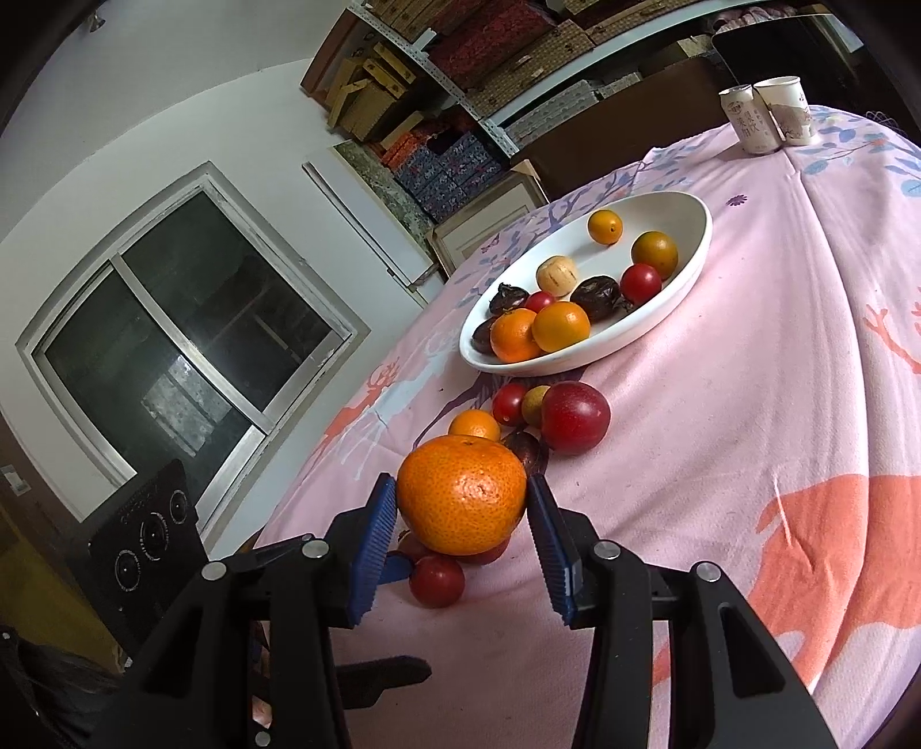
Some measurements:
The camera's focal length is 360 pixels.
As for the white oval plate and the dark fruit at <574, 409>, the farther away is the white oval plate.
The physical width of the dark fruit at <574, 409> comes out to 0.036 m.
